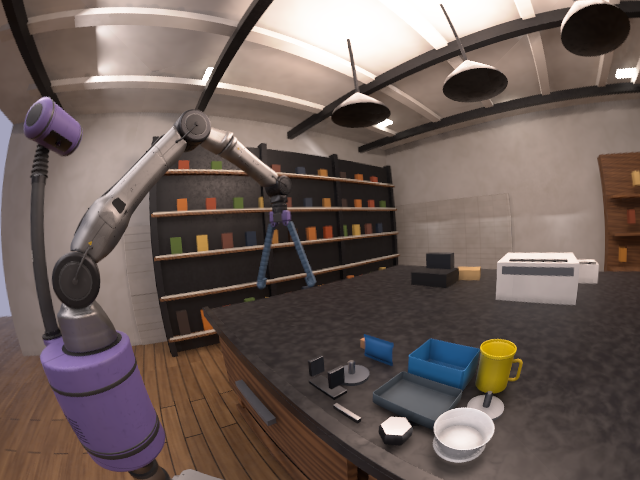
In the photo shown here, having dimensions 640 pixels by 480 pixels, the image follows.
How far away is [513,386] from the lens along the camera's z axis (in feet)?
1.48

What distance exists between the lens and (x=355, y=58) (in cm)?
223.7

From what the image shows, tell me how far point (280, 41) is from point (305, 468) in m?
2.91

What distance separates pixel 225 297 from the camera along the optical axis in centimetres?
288.8

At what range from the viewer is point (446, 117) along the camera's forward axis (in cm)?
347.1

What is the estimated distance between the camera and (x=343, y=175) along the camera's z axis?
159.49 inches

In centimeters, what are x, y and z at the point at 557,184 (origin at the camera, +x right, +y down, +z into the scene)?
(406.6, -95.0, 277.7)

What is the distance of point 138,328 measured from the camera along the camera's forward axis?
8.361ft

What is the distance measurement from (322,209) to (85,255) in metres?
3.41

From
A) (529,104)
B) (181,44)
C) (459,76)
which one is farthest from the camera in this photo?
(529,104)

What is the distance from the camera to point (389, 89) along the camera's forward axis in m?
2.69

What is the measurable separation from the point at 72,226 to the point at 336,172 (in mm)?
4042

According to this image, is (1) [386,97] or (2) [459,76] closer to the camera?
(2) [459,76]

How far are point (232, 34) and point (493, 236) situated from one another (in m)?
4.92

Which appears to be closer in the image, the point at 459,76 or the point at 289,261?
the point at 459,76

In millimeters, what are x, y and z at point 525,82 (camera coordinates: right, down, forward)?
(2885, -2211, 2112)

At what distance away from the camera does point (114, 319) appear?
2366 millimetres

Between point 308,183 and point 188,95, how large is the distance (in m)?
2.19

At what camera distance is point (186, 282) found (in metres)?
2.60

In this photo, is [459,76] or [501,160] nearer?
[459,76]

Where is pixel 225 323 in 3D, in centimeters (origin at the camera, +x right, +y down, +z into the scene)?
(-51.4, 45.4, 123.1)

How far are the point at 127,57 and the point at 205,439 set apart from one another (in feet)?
11.14

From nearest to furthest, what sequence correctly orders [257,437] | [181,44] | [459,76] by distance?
1. [459,76]
2. [257,437]
3. [181,44]
